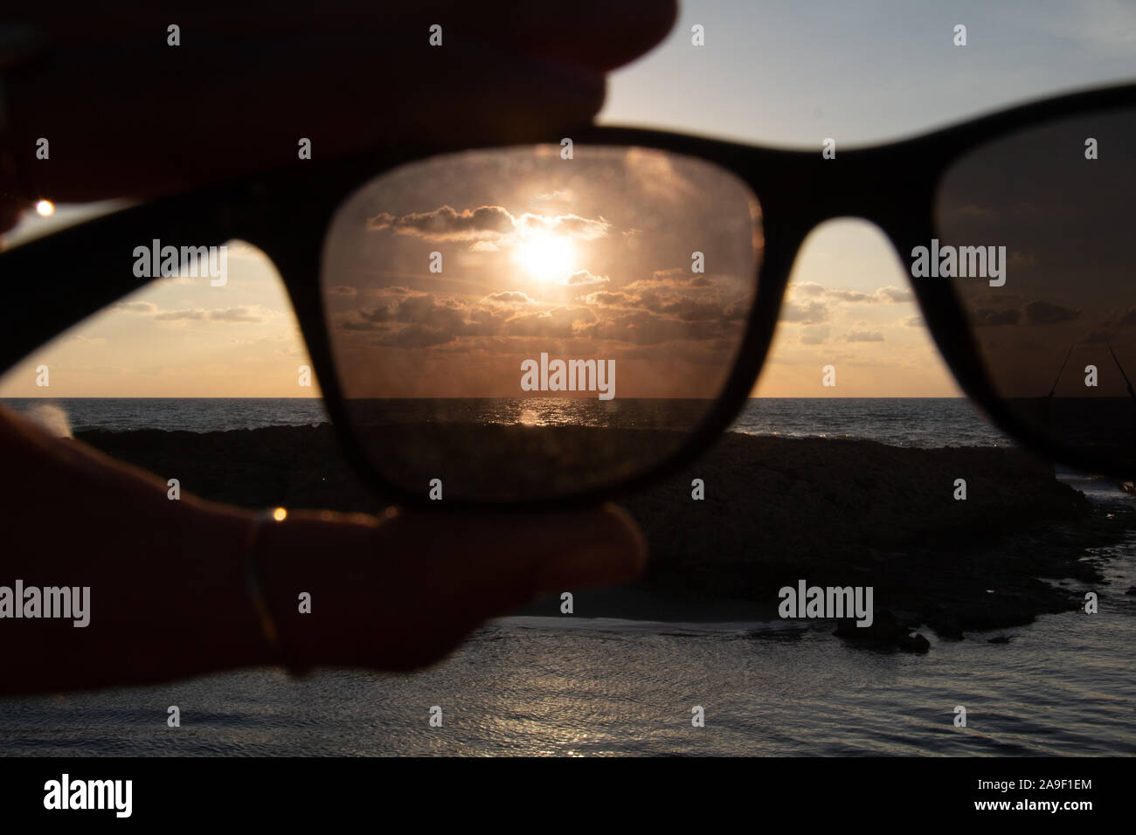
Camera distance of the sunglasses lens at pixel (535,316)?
Looks like 110 millimeters.

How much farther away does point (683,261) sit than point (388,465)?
Just about 26 millimeters.

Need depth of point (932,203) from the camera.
It's roughly 109 millimeters from the lens.

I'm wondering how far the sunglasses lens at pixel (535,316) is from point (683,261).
I'd say 22 millimeters.

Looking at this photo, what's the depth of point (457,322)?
Depth: 115 millimeters.

